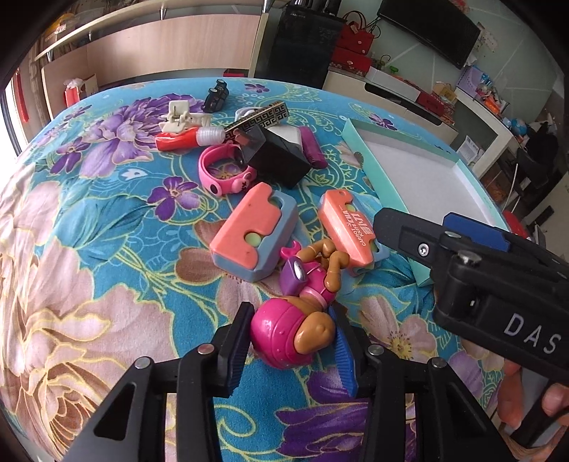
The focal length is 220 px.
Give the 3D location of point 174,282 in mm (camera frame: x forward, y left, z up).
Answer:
(123, 71, -20)

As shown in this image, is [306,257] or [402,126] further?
[402,126]

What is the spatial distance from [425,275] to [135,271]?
21.9 centimetres

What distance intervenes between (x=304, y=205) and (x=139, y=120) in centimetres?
25.8

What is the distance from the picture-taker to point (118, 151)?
0.559 feet

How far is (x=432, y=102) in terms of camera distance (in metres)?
1.167

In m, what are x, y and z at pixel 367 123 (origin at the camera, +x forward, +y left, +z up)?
(0.260, -0.114, 0.183)

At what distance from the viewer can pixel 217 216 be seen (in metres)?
0.157

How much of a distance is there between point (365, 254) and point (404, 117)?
1665mm

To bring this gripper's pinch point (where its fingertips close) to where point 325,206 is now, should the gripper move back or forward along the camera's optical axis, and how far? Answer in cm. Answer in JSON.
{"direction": "forward", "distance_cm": 3.6}

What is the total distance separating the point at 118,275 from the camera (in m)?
0.112

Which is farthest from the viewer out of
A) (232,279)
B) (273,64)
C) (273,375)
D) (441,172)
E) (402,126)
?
(273,64)

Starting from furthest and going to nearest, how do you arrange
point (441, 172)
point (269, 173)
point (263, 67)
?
point (263, 67) → point (441, 172) → point (269, 173)

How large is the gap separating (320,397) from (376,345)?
0.059 meters

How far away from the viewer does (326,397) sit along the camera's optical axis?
108mm

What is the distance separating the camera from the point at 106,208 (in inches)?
5.28

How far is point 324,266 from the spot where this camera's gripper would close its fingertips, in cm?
3.4

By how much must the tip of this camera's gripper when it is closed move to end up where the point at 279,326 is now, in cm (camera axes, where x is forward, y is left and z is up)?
(-3.7, 0.4, 0.1)

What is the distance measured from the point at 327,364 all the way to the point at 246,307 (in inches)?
2.42

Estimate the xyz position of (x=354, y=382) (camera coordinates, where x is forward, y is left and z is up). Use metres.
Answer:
(0.064, -0.023, -0.047)

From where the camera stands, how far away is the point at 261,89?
30.2 cm

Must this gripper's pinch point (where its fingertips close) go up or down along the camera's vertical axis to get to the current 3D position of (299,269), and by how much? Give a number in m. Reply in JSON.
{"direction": "up", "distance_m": 0.025}

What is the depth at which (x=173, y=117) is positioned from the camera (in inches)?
6.33

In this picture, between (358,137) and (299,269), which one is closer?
(299,269)

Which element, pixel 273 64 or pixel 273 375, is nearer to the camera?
pixel 273 375

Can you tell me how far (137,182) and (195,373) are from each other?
0.174m

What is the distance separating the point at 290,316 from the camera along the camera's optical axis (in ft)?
0.313
